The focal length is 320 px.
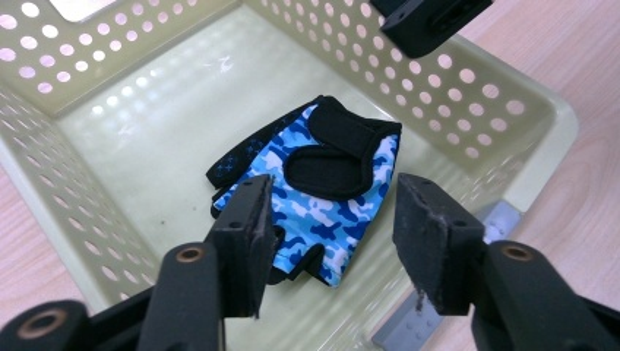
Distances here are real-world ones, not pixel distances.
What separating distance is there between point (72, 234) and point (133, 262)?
0.043m

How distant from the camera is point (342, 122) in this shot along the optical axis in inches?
8.23

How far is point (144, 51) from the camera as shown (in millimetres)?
268

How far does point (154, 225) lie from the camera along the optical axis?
211mm

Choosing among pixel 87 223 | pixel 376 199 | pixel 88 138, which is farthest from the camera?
pixel 88 138

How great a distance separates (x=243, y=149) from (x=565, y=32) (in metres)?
0.301

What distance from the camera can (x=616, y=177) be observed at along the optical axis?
22.4 centimetres

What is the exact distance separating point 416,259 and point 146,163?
20.9cm

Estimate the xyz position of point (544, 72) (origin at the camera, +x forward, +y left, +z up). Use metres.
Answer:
(0.263, -0.196, 0.086)

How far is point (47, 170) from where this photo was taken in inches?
6.28

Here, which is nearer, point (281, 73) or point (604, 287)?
point (604, 287)

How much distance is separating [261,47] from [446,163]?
180mm

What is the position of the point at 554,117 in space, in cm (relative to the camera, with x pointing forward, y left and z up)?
(14.9, -11.6, 2.7)

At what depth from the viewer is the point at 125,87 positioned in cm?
25.8

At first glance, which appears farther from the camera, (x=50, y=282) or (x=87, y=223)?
(x=50, y=282)

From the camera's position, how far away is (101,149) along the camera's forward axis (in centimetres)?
23.5

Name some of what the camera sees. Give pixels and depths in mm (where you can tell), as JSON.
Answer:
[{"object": "basket", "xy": [468, 103], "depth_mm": 188}, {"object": "grey plate", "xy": [490, 220]}, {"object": "glove", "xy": [322, 182], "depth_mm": 198}]

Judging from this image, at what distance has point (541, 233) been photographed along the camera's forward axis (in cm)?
20.8
